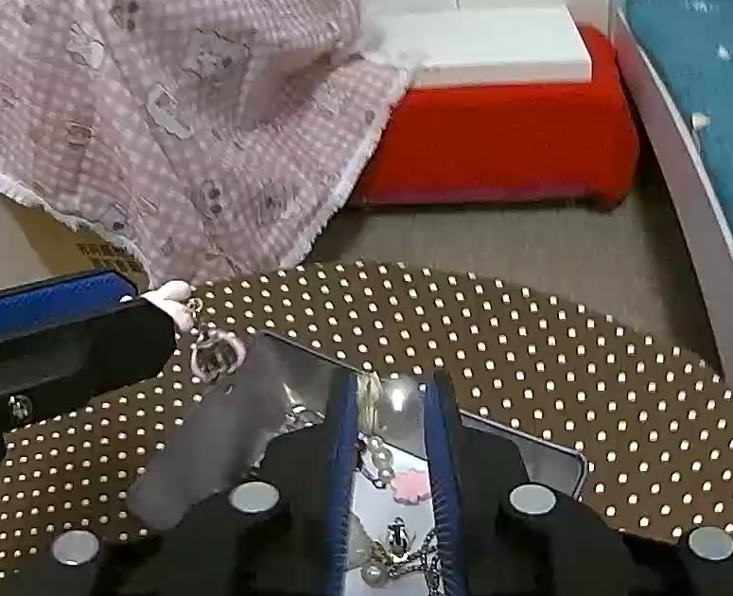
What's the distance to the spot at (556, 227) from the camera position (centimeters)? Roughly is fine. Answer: 129 centimeters
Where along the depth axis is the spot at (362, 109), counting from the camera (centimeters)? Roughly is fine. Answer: 112 centimeters
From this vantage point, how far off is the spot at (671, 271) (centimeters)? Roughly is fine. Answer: 115 centimeters
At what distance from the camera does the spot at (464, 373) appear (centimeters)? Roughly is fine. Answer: 29 centimeters
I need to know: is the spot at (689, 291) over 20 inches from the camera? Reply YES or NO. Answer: YES
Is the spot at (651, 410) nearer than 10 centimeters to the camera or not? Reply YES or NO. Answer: NO
